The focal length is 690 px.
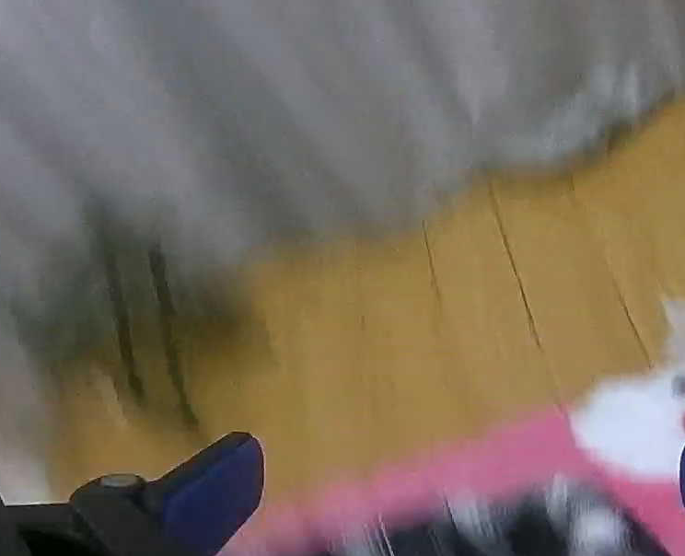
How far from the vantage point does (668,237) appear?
91.1 centimetres

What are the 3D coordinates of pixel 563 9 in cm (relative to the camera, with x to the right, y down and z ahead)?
(32.6, -41.8, 96.8)

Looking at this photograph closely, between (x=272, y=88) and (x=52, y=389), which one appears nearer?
(x=272, y=88)

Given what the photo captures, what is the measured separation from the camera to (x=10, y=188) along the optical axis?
1.181 metres

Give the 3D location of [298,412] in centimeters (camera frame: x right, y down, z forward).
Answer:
(-7.3, 21.5, 109.8)

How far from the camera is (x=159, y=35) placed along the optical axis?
100.8 centimetres

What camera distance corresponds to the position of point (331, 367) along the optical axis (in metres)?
1.116

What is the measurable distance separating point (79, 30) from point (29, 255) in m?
0.482

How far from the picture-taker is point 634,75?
3.404 ft

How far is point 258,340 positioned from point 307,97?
456 millimetres

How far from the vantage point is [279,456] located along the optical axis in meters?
1.066

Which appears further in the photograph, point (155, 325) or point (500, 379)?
point (155, 325)

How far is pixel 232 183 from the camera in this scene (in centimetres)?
120.6

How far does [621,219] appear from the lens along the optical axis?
97.8cm

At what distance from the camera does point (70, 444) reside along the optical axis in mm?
1390

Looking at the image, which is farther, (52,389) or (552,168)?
(52,389)

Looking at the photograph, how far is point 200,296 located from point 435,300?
20.33 inches

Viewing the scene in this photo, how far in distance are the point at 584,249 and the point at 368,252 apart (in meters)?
0.402

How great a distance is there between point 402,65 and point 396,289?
14.34 inches

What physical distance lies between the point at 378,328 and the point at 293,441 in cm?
22.9

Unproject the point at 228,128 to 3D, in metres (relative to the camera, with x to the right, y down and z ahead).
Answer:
(-0.193, -0.246, 1.122)
